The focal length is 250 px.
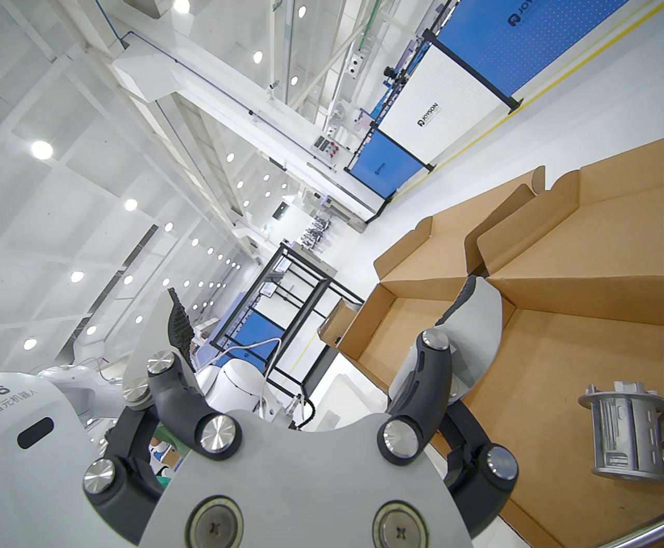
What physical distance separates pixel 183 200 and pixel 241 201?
1042mm

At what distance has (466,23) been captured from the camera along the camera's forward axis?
6.998 ft

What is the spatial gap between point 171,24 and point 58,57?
3.486 ft

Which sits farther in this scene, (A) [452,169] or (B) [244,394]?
(A) [452,169]

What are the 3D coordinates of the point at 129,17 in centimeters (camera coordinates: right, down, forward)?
(-172.7, -230.5, 205.6)

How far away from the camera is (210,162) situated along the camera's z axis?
427.8cm

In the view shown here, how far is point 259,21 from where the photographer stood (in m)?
3.342

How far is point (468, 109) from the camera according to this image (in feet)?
9.327

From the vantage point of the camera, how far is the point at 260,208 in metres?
5.174

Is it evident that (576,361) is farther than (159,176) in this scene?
No

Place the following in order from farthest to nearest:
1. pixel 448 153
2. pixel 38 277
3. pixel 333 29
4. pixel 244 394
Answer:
pixel 333 29 > pixel 448 153 > pixel 38 277 > pixel 244 394

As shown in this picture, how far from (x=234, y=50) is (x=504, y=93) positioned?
3.467 meters

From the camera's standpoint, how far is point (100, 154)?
106.56 inches

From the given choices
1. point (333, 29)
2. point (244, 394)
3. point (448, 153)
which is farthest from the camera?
point (333, 29)

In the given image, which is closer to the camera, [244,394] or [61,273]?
[244,394]

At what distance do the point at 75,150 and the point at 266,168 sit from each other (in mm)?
3082

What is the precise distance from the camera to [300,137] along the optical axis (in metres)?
3.303

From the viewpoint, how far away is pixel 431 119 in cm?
322.3

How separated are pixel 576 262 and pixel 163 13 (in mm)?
3648

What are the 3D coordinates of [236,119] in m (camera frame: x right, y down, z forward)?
(-0.976, -1.747, 2.919)

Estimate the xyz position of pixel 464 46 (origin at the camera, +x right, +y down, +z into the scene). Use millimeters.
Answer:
(1498, -2243, 2323)

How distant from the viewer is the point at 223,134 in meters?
3.873

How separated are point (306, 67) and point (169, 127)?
2.947 m
